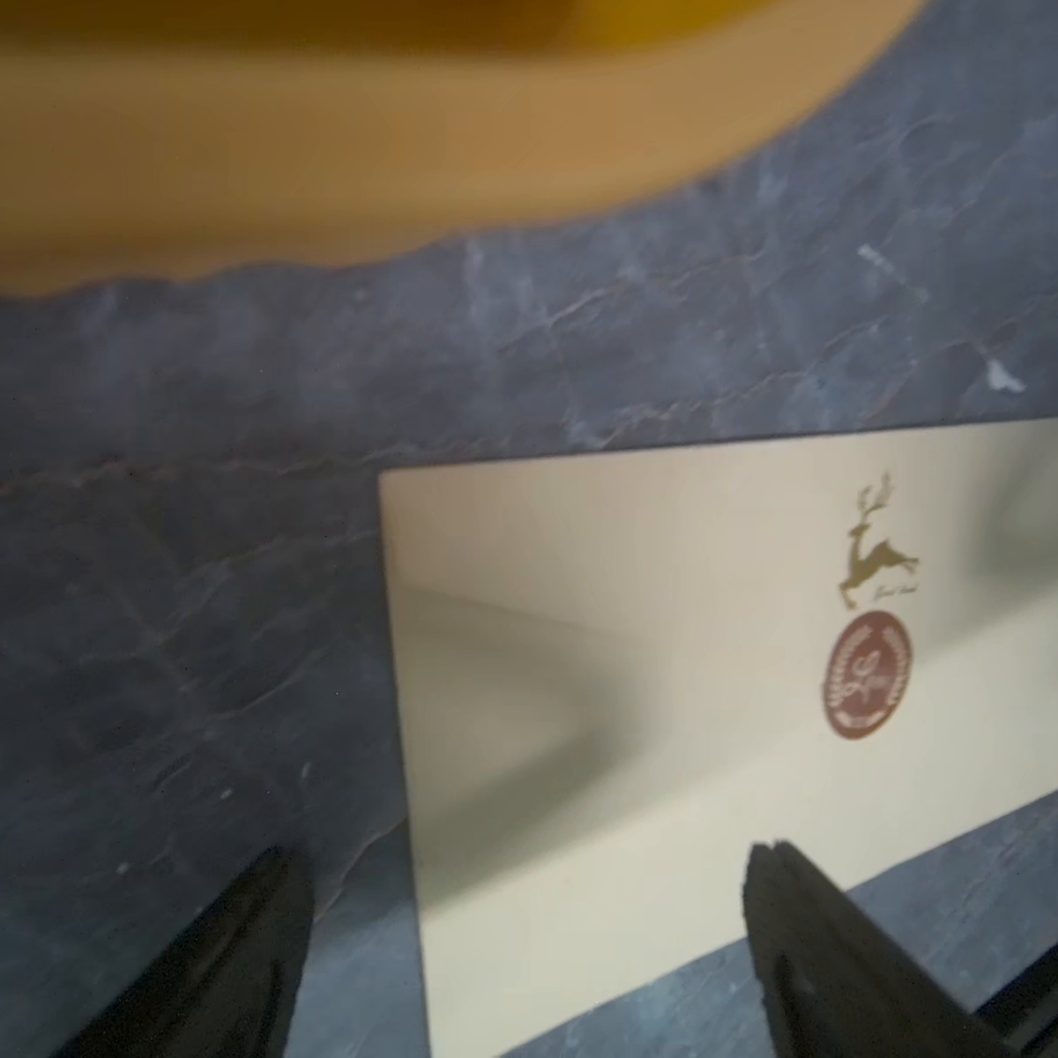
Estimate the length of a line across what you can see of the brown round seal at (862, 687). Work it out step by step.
True span: about 3.0 cm
Edges: (846, 737), (888, 612)
Apparent span = sqrt((888 - 846)^2 + (737 - 612)^2) = 132 px
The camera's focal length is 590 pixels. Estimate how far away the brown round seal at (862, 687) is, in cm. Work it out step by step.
Depth = focal length * true span / apparent span = 590 * 3.0 / 132 = 13.4 cm
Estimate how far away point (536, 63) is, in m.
0.091
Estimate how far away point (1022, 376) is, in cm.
15.0
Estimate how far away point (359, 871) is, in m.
0.101
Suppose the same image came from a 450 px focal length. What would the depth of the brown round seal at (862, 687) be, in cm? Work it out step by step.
Depth = focal length * true span / apparent span = 450 * 3.0 / 132 = 10.2 cm
